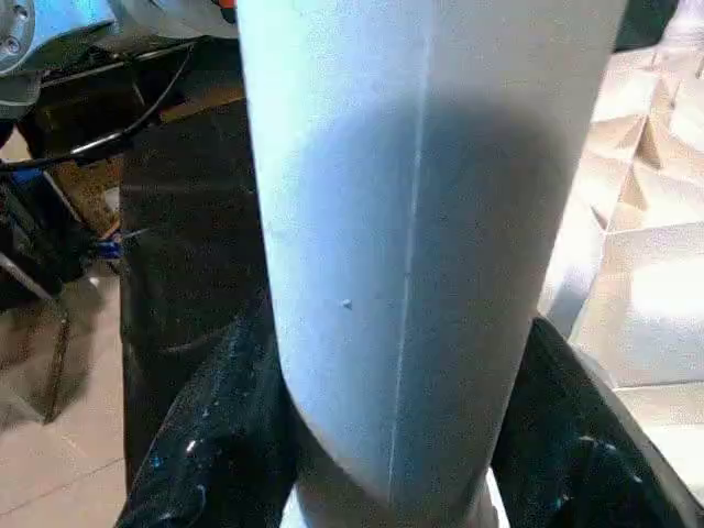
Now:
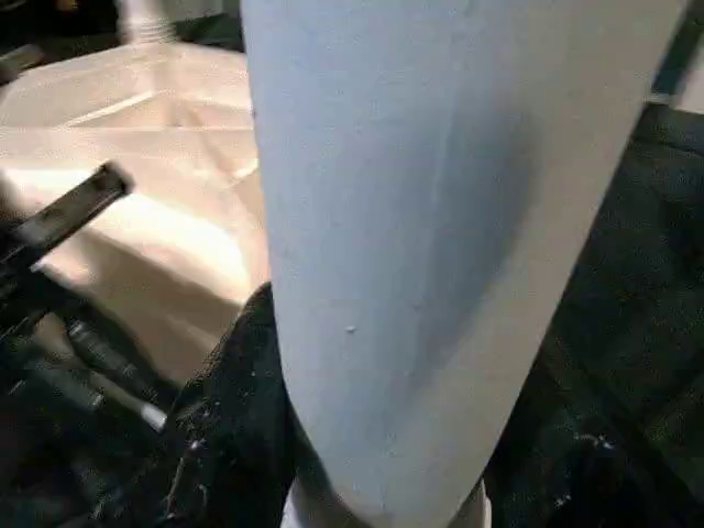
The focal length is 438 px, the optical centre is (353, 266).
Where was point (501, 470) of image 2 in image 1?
on the gripper
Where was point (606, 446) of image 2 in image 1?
on the gripper
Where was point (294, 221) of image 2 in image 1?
moved
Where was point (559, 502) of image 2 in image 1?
on the gripper
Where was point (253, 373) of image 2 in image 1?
on the gripper
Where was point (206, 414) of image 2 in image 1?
on the gripper
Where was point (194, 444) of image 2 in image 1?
on the gripper
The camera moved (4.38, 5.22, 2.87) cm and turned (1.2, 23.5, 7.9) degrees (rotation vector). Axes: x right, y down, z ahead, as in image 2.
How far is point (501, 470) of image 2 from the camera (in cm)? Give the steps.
In image 1: it moves with the camera, so can't triangulate
Estimated depth ≈ 7.6 cm
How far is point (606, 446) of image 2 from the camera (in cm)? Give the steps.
In image 1: it moves with the camera, so can't triangulate
Estimated depth ≈ 5.9 cm
